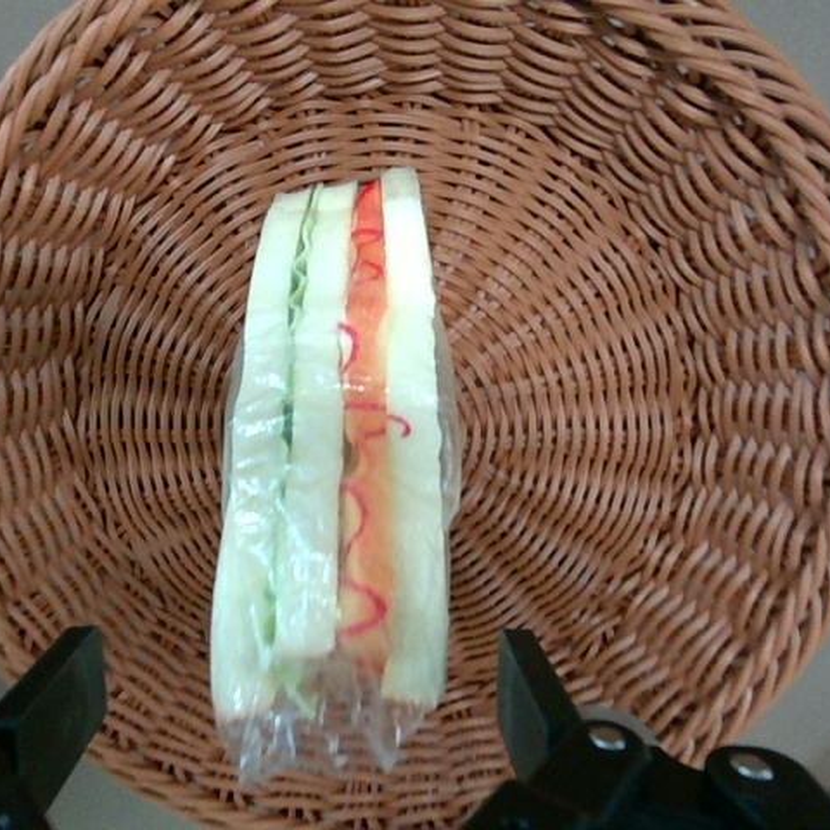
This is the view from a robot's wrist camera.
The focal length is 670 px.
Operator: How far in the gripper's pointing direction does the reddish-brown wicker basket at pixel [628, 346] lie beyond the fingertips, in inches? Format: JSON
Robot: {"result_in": 3.0}
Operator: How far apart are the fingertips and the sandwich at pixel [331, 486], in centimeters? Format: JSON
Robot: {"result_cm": 4.4}
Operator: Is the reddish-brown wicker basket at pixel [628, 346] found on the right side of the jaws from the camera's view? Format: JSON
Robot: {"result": true}
